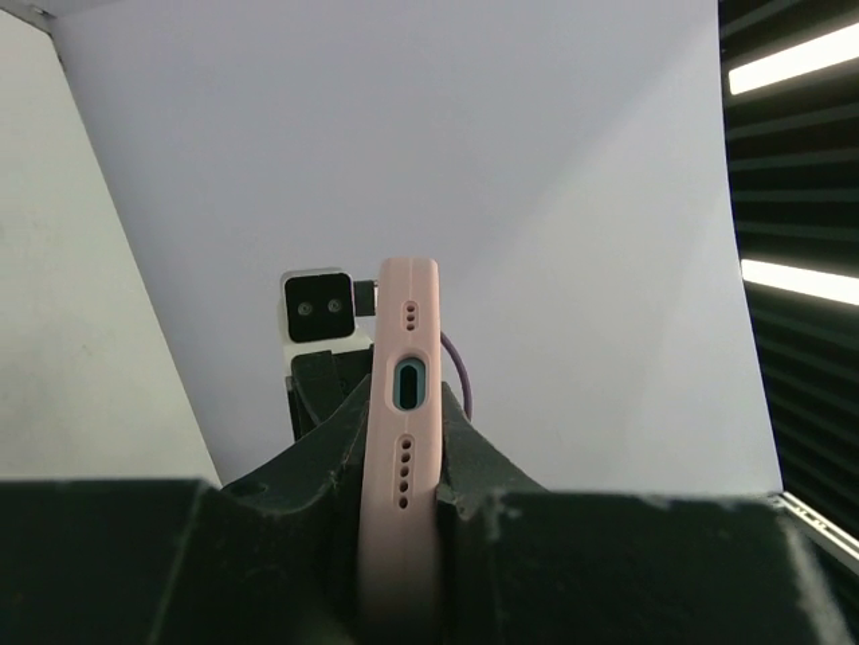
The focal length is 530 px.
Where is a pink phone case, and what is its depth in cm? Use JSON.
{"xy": [397, 536], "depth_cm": 7.9}
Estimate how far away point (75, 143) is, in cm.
66.3
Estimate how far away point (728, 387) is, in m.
0.932
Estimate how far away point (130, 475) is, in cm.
59.4
